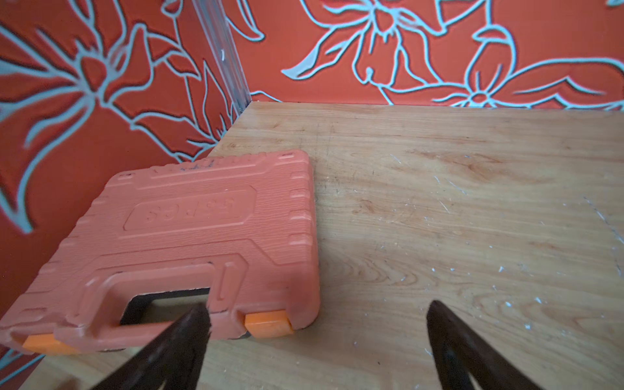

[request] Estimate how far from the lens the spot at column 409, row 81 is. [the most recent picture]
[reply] Approximately 404 millimeters
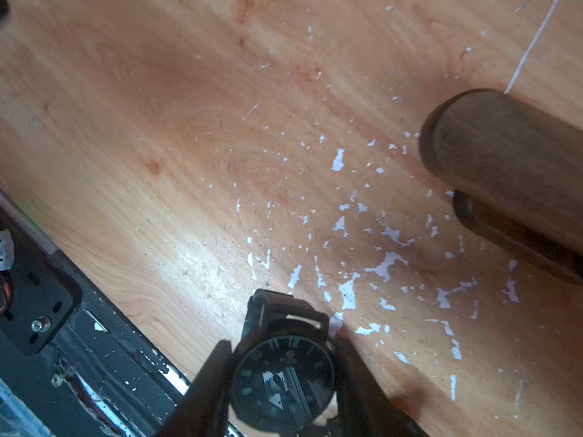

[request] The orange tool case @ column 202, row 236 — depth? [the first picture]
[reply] Approximately 207 millimeters
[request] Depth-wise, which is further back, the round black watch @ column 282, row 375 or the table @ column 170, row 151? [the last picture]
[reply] The table
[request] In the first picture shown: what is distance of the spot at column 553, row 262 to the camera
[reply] Approximately 213 millimeters
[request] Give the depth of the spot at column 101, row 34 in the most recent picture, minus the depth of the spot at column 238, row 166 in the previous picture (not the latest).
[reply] -113 millimeters
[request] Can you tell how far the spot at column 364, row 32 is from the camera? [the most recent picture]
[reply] Approximately 153 millimeters
